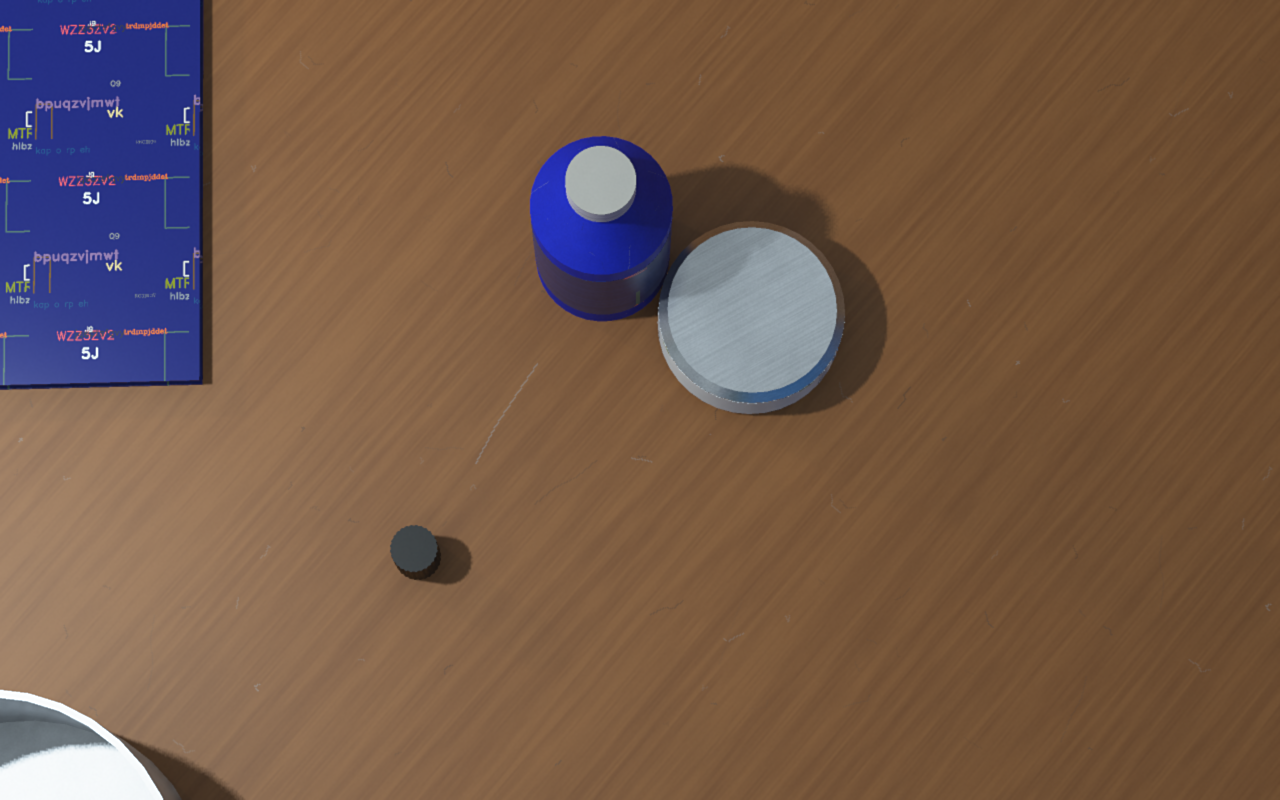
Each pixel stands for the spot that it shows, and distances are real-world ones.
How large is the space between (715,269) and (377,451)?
177 millimetres

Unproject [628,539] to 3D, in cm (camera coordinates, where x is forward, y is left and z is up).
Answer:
(133.6, 0.5, -6.4)

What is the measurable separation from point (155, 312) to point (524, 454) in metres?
0.183

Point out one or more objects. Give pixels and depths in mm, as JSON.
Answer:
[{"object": "cap", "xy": [415, 552], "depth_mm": 1306}]

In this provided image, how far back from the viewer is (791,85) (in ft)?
4.522

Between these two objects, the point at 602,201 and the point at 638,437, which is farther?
the point at 638,437

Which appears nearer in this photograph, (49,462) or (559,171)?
(559,171)

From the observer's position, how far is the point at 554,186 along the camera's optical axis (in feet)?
4.119

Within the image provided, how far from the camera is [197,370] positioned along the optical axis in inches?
52.69

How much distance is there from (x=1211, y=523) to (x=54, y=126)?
1.865 ft

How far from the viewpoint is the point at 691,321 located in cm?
132.0

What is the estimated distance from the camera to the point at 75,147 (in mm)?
1358

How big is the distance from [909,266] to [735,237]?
0.090 m

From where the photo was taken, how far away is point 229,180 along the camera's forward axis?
1368mm

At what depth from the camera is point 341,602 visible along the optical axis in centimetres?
133.0

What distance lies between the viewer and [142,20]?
1.370 metres

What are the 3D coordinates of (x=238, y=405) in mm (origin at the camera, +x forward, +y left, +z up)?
(1347, 186, -3)
